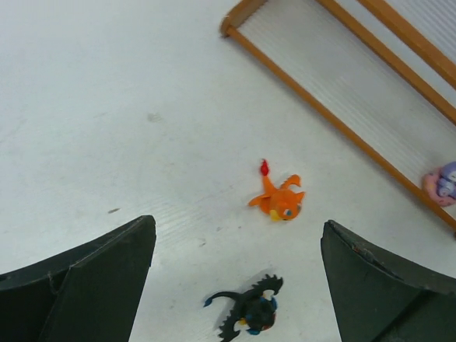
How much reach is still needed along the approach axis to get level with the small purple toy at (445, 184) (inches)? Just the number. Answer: 8.6
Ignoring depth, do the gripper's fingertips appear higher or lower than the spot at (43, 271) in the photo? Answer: higher
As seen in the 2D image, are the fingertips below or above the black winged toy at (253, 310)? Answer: above
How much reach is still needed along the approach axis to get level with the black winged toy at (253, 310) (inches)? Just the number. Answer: 1.0
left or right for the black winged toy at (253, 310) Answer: right
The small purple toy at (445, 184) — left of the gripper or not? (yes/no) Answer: no
